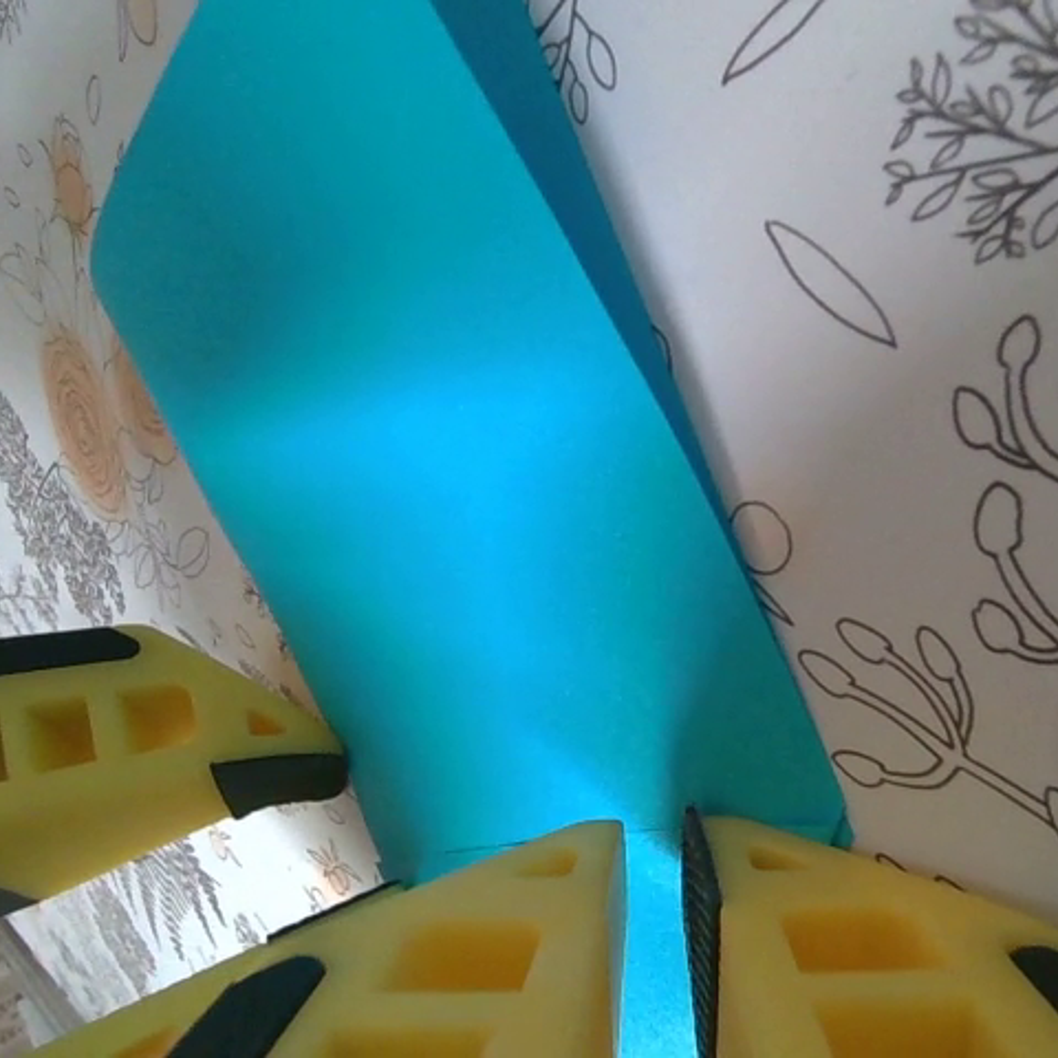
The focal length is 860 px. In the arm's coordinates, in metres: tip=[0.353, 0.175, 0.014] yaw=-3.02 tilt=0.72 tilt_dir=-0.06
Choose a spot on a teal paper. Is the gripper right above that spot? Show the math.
Teal paper: pixel (419, 424)
Where the gripper would land: (683, 841)
Offset right in the picture ≈ -0.039 m
Offset up in the picture ≈ 0.043 m
Picture right, in the arm's axes = (cos(yaw), sin(yaw)) = (cos(-3.02), sin(-3.02)) = (-0.993, -0.121)
Picture up, in the arm's axes = (-sin(yaw), cos(yaw)) = (0.121, -0.993)
Move = offset right * picture right + offset up * picture up = -0.039 * (-0.993, -0.121) + 0.043 * (0.121, -0.993) = (0.044, -0.038) m
Goal = tip + move = (0.353, 0.175) + (0.044, -0.038) = (0.397, 0.137) m
Distance to move = sqrt(0.044^2 + (-0.038)^2) = 0.058 m
Lined up (within 0.02 m)? 0.058 >= 0.02, so no
